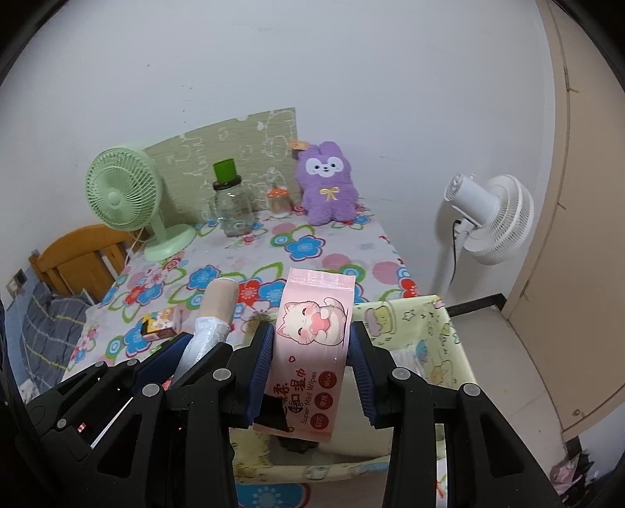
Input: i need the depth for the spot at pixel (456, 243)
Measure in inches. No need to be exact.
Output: 25
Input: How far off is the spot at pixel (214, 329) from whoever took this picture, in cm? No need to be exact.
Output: 14
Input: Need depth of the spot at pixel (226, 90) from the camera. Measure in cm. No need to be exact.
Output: 47
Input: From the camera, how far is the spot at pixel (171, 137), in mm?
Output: 526
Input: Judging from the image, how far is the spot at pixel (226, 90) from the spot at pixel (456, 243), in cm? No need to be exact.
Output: 78
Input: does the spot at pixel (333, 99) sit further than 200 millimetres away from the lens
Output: Yes
